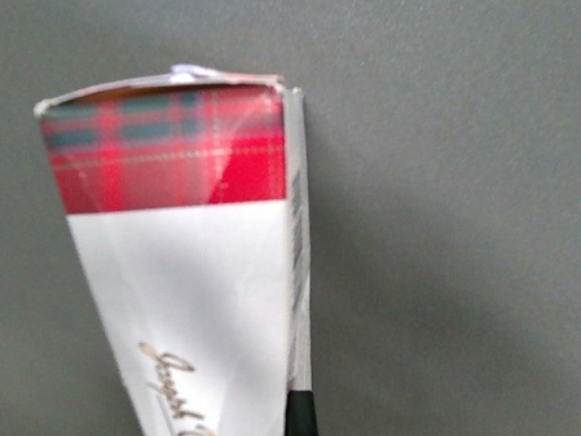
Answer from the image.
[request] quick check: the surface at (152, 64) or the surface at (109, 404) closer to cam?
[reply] Closer: the surface at (152, 64)
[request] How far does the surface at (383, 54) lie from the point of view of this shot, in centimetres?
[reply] Looks like 17.0 centimetres.
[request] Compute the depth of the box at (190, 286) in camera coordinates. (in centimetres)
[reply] Approximately 7.9 centimetres.
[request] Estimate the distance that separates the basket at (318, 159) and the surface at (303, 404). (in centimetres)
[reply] I can't find the basket in this picture.
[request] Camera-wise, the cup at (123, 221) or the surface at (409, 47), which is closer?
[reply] I can't spot any cup.
